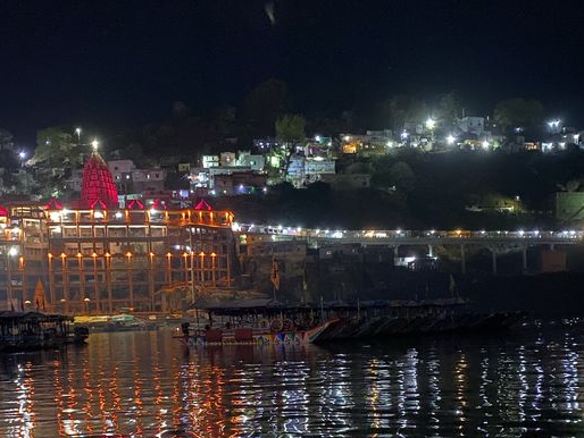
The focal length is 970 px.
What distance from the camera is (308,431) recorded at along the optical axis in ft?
87.2

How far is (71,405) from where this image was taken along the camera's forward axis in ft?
112

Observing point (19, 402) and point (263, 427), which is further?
point (19, 402)

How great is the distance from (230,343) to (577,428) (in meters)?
43.9

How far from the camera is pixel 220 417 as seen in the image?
30.1 metres

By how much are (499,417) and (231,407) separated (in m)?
8.92

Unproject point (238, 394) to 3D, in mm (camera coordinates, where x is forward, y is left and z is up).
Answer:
(36472, 2041, -6641)

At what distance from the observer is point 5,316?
71.4m

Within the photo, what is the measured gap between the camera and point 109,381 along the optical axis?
142 feet

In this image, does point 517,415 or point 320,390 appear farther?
point 320,390

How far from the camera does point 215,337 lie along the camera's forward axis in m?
69.0

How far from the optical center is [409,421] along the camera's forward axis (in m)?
28.2

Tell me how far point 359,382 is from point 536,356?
15960 millimetres

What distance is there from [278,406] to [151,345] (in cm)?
4025

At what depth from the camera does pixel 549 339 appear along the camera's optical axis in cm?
6559

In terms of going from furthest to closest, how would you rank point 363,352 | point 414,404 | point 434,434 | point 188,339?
point 188,339 → point 363,352 → point 414,404 → point 434,434

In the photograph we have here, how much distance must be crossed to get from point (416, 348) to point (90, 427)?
3495 centimetres

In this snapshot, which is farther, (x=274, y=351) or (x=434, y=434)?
(x=274, y=351)

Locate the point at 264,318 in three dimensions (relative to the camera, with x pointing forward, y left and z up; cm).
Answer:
(7466, 215, -769)

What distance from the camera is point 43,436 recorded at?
27035 mm

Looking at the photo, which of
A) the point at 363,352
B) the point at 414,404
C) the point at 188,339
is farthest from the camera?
the point at 188,339

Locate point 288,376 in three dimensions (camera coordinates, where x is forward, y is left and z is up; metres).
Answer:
(43.54, 0.18, -7.10)

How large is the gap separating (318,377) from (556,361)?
1340cm
